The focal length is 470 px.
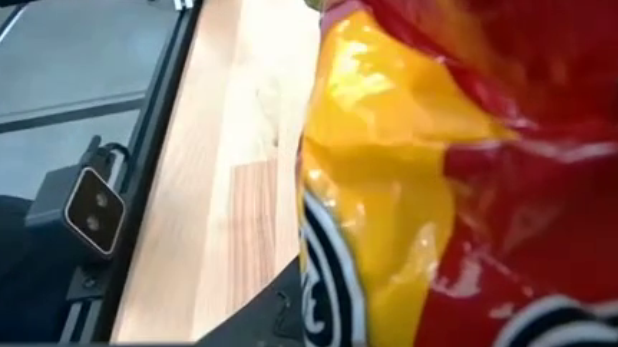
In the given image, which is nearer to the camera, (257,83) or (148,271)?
(148,271)

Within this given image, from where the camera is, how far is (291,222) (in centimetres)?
29.4

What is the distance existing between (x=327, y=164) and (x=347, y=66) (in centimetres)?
1.6

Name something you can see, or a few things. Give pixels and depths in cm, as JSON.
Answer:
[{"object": "crumpled red-and-yellow wrapper", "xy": [502, 175], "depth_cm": 5.6}]

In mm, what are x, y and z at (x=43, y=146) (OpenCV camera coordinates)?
(-1000, -100, 1821)

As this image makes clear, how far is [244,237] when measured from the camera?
29.5 cm

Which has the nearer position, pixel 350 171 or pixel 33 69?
pixel 350 171

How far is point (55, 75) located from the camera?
218.6cm

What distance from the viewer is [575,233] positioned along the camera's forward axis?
5.3 cm

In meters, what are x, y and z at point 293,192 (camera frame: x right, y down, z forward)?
(-0.010, 0.013, 0.311)

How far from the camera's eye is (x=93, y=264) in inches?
11.37

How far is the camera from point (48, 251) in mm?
273

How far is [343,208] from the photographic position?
65mm

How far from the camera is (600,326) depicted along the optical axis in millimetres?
53

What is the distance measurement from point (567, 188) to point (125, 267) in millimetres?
290

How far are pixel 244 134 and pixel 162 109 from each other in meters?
0.088

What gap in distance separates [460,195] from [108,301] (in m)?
0.270

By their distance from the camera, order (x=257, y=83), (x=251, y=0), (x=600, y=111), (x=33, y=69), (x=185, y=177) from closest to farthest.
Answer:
(x=600, y=111) < (x=185, y=177) < (x=257, y=83) < (x=251, y=0) < (x=33, y=69)
